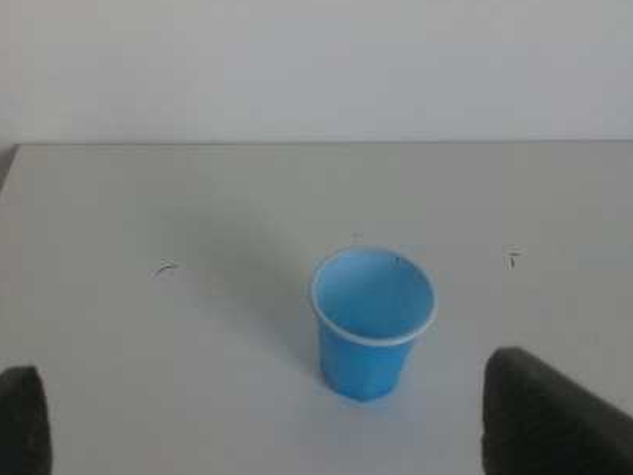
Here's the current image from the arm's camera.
I'm wondering how far the upright cup at (373, 322) is from the spot at pixel (368, 434). Answer: The distance from the spot at pixel (368, 434) to the upright cup at (373, 322) is 71 millimeters.
I'm wondering how far the spot at pixel (397, 333) is from the spot at pixel (265, 269). Answer: The distance from the spot at pixel (265, 269) to the spot at pixel (397, 333) is 121 millimeters.
I'm wondering how far the spot at pixel (629, 183) is from the spot at pixel (63, 62). Answer: The distance from the spot at pixel (63, 62) to the spot at pixel (629, 183) is 476 millimeters.
I'm wondering how far the spot at pixel (86, 198) is from the spot at pixel (510, 450). Answer: The distance from the spot at pixel (510, 450) to the spot at pixel (86, 198) is 516 millimeters.
Estimate how far from the lens the upright cup at (373, 322) is. Answer: The depth of the upright cup at (373, 322) is 466 millimeters.
Between the spot at pixel (510, 450) and the spot at pixel (63, 62), which is at greater depth? Answer: Comparing how far the spot at pixel (510, 450) and the spot at pixel (63, 62) are from the camera, the farther is the spot at pixel (63, 62).
Looking at this photo, what's the depth of the spot at pixel (368, 434)? Answer: The depth at the spot at pixel (368, 434) is 431 millimeters.
